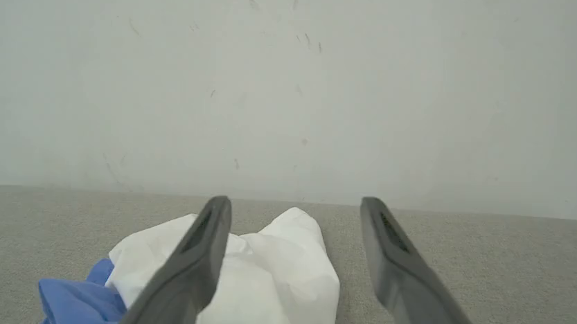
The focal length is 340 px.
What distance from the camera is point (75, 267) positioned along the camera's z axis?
1.075 ft

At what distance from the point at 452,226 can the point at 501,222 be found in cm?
6.8

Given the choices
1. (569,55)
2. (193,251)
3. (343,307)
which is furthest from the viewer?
(569,55)

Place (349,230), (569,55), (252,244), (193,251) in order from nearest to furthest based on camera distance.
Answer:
(193,251) < (252,244) < (349,230) < (569,55)

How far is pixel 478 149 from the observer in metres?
0.528

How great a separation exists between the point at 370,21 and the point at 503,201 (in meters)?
0.368

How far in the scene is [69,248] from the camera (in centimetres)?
35.9

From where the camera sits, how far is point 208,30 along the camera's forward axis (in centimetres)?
53.1

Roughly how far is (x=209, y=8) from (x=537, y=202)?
608mm

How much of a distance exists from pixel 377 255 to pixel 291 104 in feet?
1.587

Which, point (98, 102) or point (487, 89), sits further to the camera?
point (98, 102)

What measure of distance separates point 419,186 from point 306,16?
1.079ft

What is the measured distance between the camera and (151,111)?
61.0cm

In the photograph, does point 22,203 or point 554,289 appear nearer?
point 554,289

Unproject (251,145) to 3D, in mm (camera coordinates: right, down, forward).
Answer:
(-65, -29, 599)

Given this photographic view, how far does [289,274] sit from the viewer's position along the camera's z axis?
287 millimetres

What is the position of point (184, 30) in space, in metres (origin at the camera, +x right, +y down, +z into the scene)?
(-0.162, -0.206, 0.537)

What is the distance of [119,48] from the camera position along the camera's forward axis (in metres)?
0.571

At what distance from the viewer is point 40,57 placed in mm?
606

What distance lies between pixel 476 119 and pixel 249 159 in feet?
1.231

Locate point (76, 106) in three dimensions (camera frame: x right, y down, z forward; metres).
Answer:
(-0.391, -0.102, 0.635)

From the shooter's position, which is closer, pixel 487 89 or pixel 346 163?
pixel 487 89

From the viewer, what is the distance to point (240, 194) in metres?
0.645
